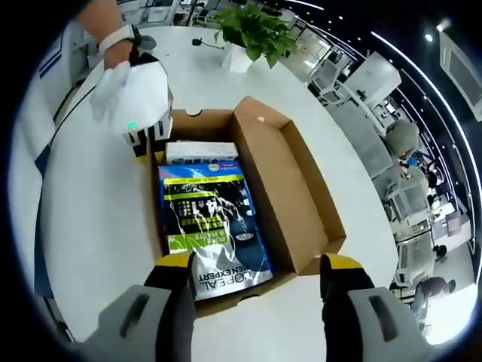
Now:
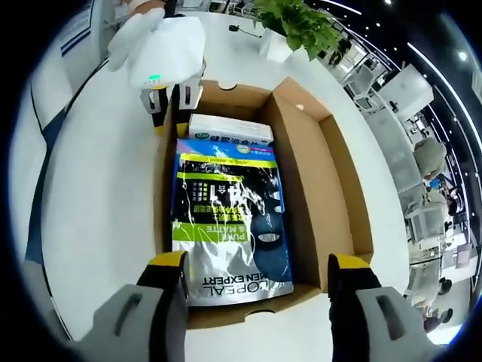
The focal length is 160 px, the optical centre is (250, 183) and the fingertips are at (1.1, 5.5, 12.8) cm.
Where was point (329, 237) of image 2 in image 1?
[299, 231]
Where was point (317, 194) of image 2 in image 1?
[281, 196]
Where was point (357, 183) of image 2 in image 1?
[321, 179]
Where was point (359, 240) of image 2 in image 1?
[330, 228]
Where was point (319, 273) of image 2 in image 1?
[292, 260]
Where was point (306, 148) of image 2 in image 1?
[267, 157]
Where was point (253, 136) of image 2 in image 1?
[220, 154]
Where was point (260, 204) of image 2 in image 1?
[233, 211]
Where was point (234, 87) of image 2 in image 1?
[200, 113]
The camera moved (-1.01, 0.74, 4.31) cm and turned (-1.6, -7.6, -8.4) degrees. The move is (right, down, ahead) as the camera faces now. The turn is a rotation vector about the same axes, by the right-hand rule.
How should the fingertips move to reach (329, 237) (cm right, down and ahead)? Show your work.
Same point in image 1: (299, 231)
Lens distortion: too large to triangulate
Depth ~ 18.2 cm
Right of the camera ~ 10.4 cm
Down from the camera ~ 7.0 cm
Offset = (right, down, depth) - fingertips = (10.4, 7.0, 18.2) - (1.1, 5.5, 12.8) = (9.3, 1.5, 5.4) cm
Between the fingers? no
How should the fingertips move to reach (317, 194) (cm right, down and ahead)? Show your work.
Same point in image 1: (281, 196)
Lens distortion: too large to triangulate
Depth ~ 19.7 cm
Right of the camera ~ 8.9 cm
Down from the camera ~ 1.5 cm
Offset = (right, down, depth) - fingertips = (8.9, 1.5, 19.7) - (1.1, 5.5, 12.8) = (7.8, -4.0, 6.9) cm
Between the fingers? no
